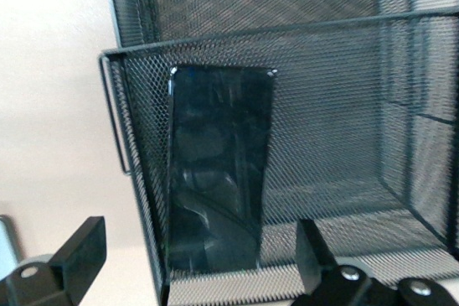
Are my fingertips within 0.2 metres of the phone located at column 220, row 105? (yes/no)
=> yes
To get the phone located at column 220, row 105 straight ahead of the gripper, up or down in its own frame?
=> up
